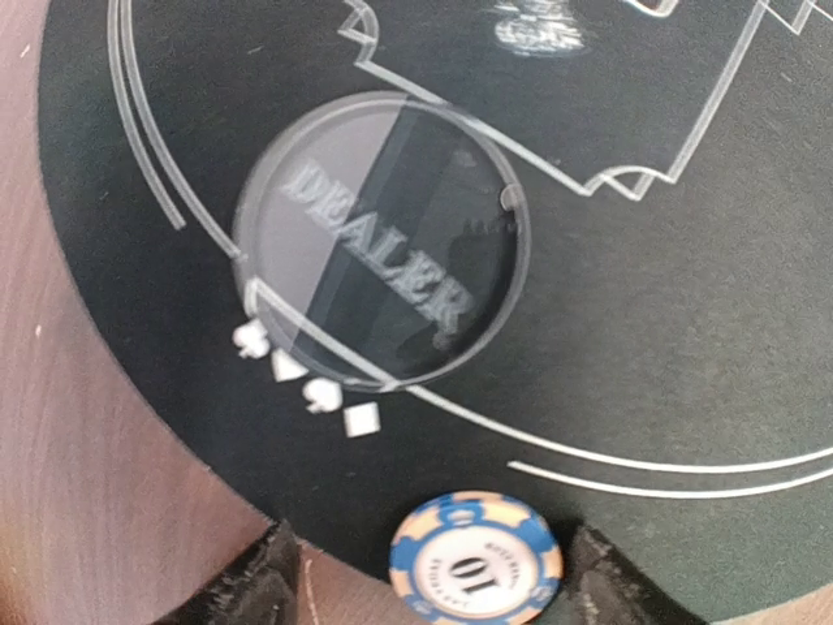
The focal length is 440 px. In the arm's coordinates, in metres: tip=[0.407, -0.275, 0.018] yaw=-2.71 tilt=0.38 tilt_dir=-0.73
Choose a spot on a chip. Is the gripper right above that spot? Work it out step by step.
Chip: pixel (475, 556)
Where the gripper would land: (433, 552)
Error right in the image ≈ 0.010 m
Error up in the image ≈ 0.001 m
Image right, in the arm's axes = (cos(yaw), sin(yaw)) = (cos(-2.71), sin(-2.71)) = (-0.908, -0.418)
Image up, in the arm's axes = (-sin(yaw), cos(yaw)) = (0.418, -0.908)
Move = error right × image right + error up × image up = 0.010 × (-0.908, -0.418) + 0.001 × (0.418, -0.908) = (-0.009, -0.005) m
New position = tip + move = (0.407, -0.275) + (-0.009, -0.005) = (0.398, -0.280) m
Distance to move = √((-0.009)² + (-0.005)²) = 0.010 m
Lined up (within 0.02 m)? 0.010 < 0.02, so yes
